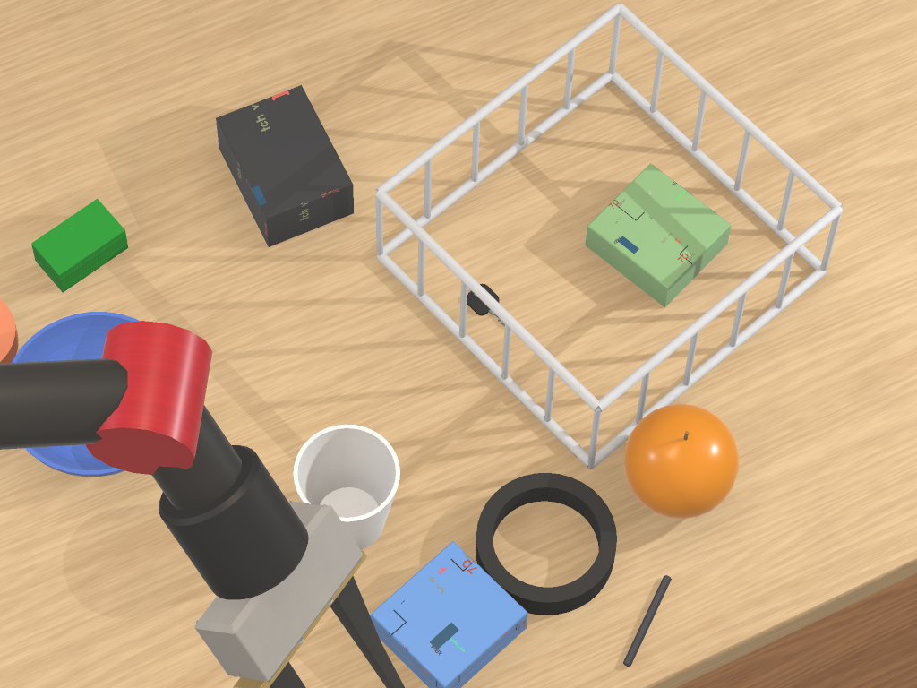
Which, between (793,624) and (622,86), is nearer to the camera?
(793,624)

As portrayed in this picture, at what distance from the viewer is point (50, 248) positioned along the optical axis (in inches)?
87.61

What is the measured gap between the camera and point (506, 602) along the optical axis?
2.102m

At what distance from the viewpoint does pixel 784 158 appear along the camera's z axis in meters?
2.185

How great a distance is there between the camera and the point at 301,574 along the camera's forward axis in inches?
74.75

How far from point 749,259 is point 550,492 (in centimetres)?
25.0

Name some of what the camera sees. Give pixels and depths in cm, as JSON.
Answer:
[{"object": "box", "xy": [657, 235], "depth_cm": 223.4}]

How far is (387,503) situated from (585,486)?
154mm

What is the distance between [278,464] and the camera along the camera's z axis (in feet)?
7.152

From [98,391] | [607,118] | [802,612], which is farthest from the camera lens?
[607,118]

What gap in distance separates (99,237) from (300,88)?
18.8cm

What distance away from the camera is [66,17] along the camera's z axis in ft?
7.703

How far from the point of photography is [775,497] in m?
2.175

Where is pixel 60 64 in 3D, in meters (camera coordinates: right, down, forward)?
(-0.304, -0.214, 2.329)

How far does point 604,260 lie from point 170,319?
0.324m

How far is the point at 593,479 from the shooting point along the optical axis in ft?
7.148

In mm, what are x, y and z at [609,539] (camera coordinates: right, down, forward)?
(106, 137, 2132)
